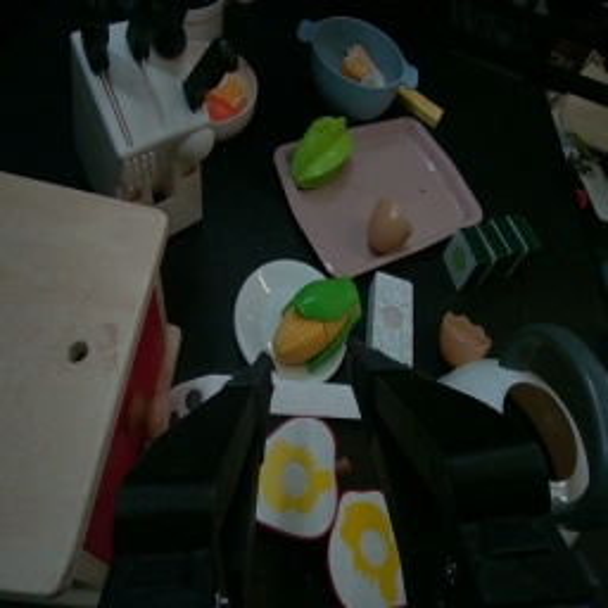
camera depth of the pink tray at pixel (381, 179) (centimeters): 49.5
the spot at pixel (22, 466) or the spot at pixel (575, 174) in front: spot at pixel (22, 466)
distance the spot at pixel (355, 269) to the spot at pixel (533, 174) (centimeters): 35.5
